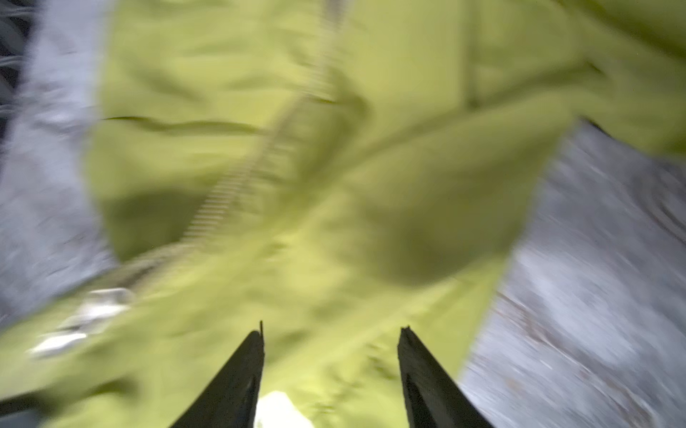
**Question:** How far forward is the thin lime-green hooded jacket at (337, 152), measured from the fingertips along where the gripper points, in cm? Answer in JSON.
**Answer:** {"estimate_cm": 14.3}

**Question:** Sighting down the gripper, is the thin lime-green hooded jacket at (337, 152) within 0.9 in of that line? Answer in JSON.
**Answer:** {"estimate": false}

